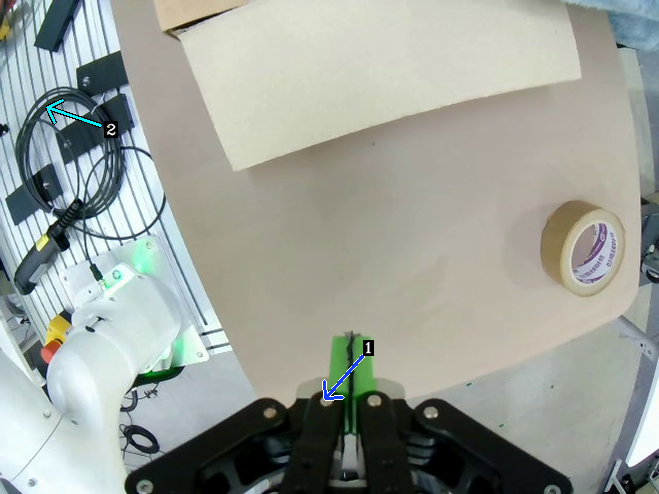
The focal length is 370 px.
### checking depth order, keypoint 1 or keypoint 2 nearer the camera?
Keypoint 1

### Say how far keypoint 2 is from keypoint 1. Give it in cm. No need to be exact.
65 centimetres

